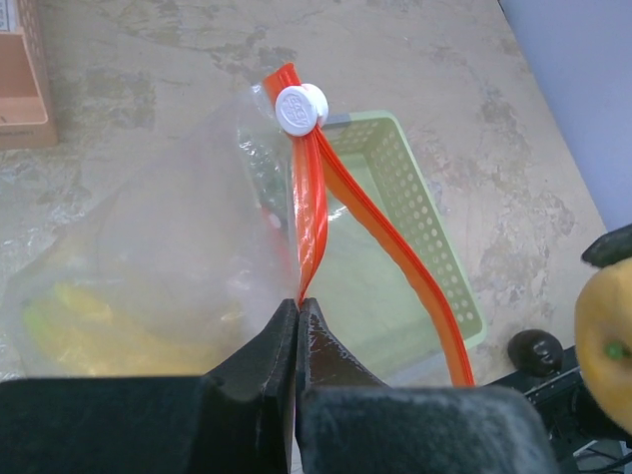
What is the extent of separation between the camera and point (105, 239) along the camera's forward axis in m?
0.40

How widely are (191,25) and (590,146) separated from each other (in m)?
0.73

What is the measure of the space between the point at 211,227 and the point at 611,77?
0.74 metres

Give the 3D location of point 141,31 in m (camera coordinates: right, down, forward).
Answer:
(-0.222, -0.261, 0.494)

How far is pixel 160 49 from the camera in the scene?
495 mm

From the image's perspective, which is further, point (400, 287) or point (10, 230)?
point (400, 287)

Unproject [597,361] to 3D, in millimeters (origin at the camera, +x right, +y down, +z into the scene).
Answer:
(100, 44, 135)

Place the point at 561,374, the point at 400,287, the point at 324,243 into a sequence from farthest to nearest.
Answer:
the point at 561,374 > the point at 400,287 > the point at 324,243

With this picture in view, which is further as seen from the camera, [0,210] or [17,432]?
[0,210]

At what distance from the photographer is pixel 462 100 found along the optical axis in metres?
0.66

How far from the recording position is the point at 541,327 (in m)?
0.56

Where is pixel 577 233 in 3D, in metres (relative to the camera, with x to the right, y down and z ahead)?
(0.450, -0.007, 0.654)

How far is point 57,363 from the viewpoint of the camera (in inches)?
13.82

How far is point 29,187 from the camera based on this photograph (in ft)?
1.29

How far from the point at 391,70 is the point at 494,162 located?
0.23m

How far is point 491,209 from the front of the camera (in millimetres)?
602

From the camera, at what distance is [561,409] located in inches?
20.21

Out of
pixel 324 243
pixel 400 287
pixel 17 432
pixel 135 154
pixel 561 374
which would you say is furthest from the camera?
pixel 561 374

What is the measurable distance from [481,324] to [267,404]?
422 millimetres

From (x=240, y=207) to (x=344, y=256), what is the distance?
142mm

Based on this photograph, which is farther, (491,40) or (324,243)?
(491,40)

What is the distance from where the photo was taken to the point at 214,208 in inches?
17.42

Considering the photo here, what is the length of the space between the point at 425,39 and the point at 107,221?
0.60m
